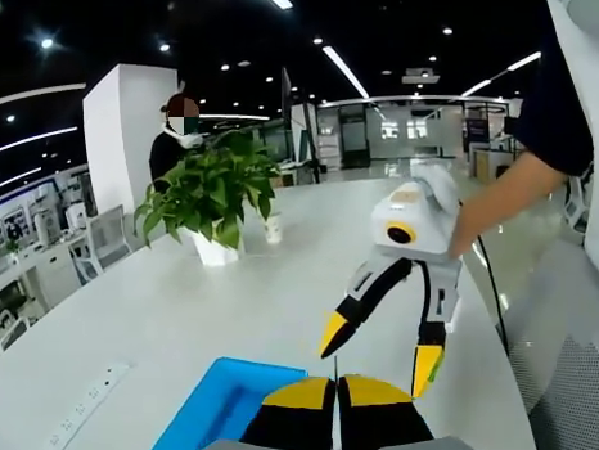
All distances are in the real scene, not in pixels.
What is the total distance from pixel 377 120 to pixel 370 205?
489.9 centimetres

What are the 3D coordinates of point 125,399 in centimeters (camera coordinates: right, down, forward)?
(-27.5, 24.5, 28.2)

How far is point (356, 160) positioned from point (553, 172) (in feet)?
18.57

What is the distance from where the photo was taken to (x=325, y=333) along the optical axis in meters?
0.26

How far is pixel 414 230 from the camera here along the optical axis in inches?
8.30

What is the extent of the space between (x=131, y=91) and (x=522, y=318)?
3714 millimetres

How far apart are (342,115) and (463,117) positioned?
8.690 feet

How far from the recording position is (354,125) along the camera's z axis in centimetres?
545.6

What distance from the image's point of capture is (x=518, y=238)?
2.20 metres

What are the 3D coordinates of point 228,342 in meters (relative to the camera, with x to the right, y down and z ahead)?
(-0.120, 0.186, 0.401)

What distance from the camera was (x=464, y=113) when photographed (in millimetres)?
4723

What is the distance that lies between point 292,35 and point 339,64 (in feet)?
4.40

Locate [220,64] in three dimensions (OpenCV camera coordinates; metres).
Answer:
(-1.298, -2.516, 3.605)

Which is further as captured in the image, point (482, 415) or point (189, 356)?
point (189, 356)

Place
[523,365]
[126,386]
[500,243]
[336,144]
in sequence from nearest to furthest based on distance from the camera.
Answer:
[523,365] → [126,386] → [500,243] → [336,144]

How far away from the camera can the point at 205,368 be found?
0.35m

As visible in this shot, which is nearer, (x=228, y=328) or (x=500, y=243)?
(x=228, y=328)

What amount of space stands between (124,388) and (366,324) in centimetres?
41.2

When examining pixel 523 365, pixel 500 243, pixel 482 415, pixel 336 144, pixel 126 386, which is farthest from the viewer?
pixel 336 144

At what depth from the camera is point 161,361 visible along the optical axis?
36.6 centimetres

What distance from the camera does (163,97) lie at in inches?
118.83

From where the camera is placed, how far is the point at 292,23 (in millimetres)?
2796

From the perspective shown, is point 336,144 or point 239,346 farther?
point 336,144
